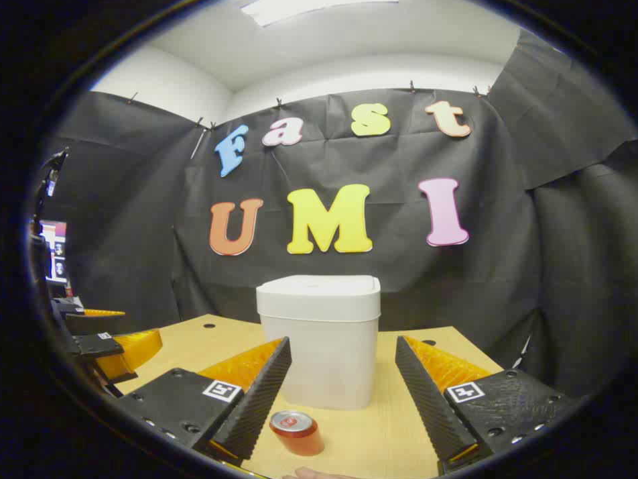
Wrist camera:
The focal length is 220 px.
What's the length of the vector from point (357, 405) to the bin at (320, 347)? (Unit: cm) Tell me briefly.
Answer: The real-world distance between point (357, 405) and the bin at (320, 347) is approximately 17.5 cm.
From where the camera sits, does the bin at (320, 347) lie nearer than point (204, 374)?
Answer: no
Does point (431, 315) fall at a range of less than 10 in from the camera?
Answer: no
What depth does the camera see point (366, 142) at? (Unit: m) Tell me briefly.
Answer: The camera sees point (366, 142) at a depth of 0.864 m.
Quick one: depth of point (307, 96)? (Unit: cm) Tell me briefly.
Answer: Measured from the camera, point (307, 96) is 105.2 cm away.
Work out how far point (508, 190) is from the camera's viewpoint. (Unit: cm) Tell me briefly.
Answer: Measured from the camera, point (508, 190) is 58.4 cm away.
